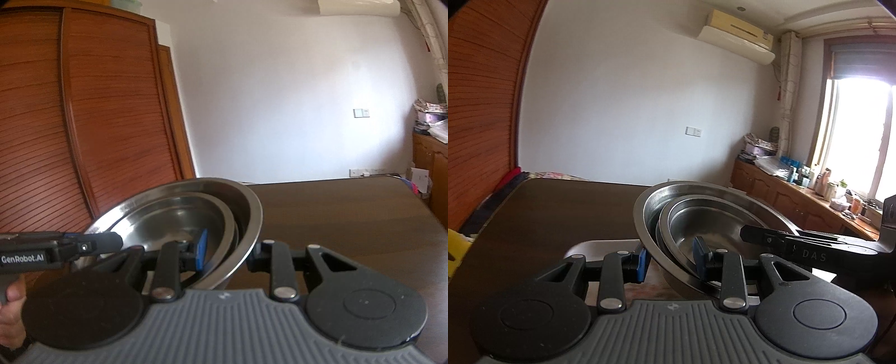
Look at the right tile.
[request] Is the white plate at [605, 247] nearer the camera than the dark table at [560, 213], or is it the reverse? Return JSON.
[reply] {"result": "white plate"}
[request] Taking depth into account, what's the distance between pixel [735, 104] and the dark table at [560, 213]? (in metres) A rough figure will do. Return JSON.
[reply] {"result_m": 2.2}
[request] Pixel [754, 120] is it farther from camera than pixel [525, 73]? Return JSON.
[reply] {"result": true}
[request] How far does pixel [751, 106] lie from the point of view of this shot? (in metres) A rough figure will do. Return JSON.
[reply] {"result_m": 2.1}
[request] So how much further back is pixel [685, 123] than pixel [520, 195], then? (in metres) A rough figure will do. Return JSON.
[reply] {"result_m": 1.7}
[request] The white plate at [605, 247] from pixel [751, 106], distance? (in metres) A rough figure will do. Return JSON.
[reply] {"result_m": 2.3}
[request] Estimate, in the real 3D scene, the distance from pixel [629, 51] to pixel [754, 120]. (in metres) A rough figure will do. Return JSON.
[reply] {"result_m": 1.5}
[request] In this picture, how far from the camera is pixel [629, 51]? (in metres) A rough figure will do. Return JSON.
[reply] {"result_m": 1.6}
